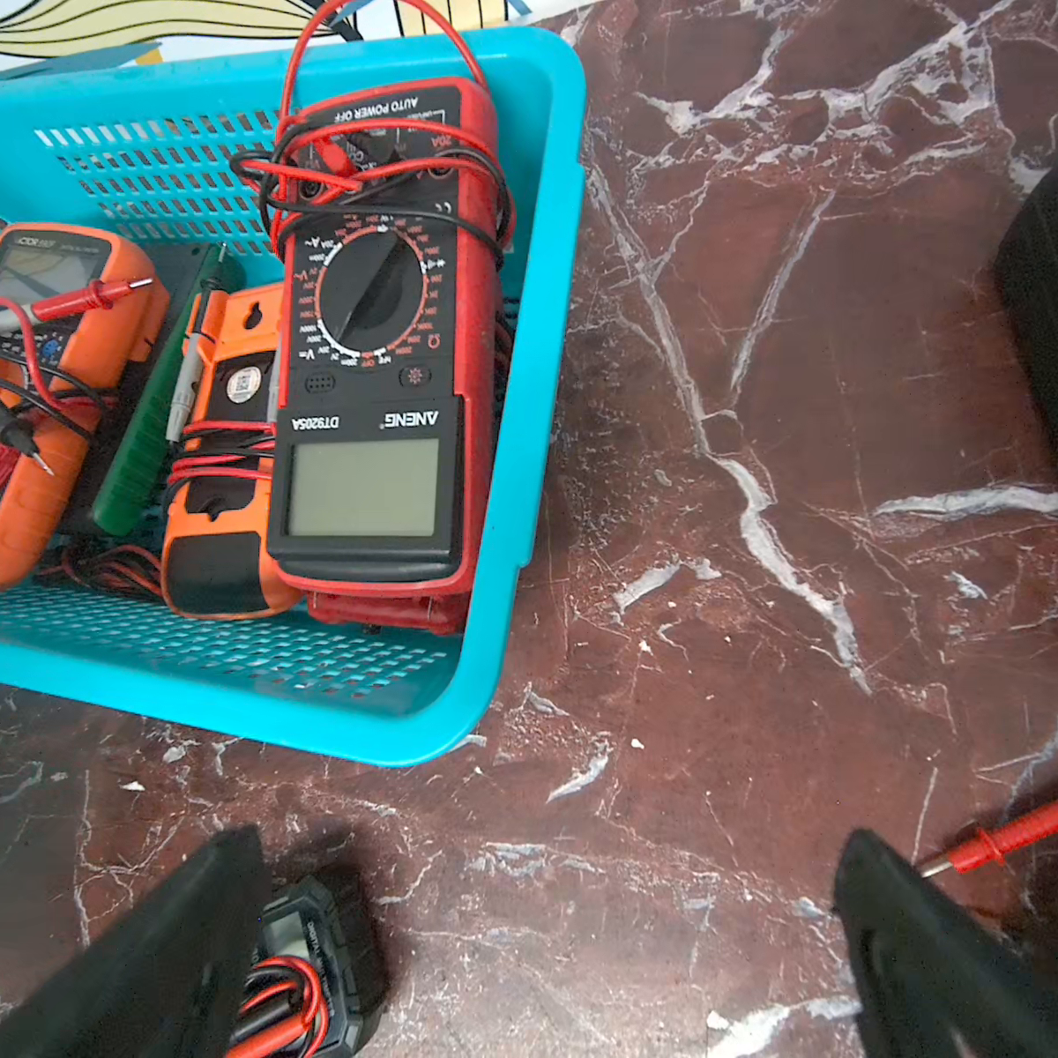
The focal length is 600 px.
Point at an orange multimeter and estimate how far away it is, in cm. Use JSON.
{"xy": [221, 578], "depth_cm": 27.8}
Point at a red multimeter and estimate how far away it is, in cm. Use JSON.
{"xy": [391, 284], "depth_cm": 22.7}
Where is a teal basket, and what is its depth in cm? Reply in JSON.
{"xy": [109, 148], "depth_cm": 31.5}
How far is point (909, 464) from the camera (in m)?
0.268
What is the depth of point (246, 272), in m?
0.369
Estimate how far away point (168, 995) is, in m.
0.075
